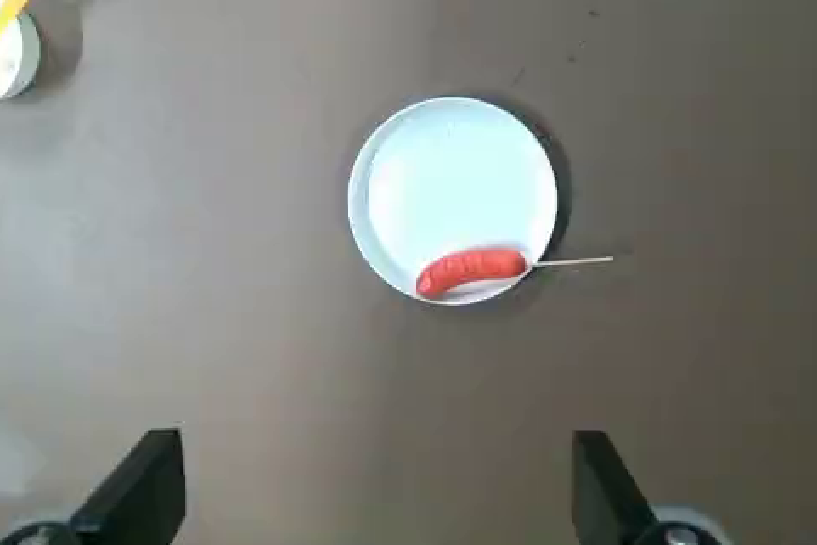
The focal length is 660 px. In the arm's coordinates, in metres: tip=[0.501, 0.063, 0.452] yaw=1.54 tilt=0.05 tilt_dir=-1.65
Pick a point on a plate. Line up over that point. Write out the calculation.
Plate: at (449, 187)
Where the gripper would land: (436, 211)
Error right in the picture ≈ 0.011 m
Error up in the picture ≈ 0.021 m
Picture right, in the arm's axes = (cos(yaw), sin(yaw)) = (cos(1.54), sin(1.54)) = (0.031, 1.000)
Picture up, in the arm's axes = (-sin(yaw), cos(yaw)) = (-1.000, 0.031)
Move = error right × picture right + error up × picture up = 0.011 × (0.031, 1.000) + 0.021 × (-1.000, 0.031) = (-0.021, 0.012) m
Target = tip + move = (0.501, 0.063) + (-0.021, 0.012) = (0.480, 0.075) m
Length of the move = √((-0.021)² + 0.012²) = 0.024 m
Lined up to begin with (within 0.02 m)? 0.024 ≥ 0.02, so no
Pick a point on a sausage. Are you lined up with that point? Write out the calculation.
Sausage: at (471, 274)
Where the gripper would land: (436, 211)
Error right in the picture ≈ 0.031 m
Error up in the picture ≈ -0.052 m
Picture right, in the arm's axes = (cos(yaw), sin(yaw)) = (cos(1.54), sin(1.54)) = (0.031, 1.000)
Picture up, in the arm's axes = (-sin(yaw), cos(yaw)) = (-1.000, 0.031)
Move = error right × picture right + error up × picture up = 0.031 × (0.031, 1.000) + (-0.052) × (-1.000, 0.031) = (0.053, 0.029) m
Target = tip + move = (0.501, 0.063) + (0.053, 0.029) = (0.554, 0.092) m
Length of the move = √(0.053² + 0.029²) = 0.060 m
Lined up (within 0.02 m)? 0.060 ≥ 0.02, so no
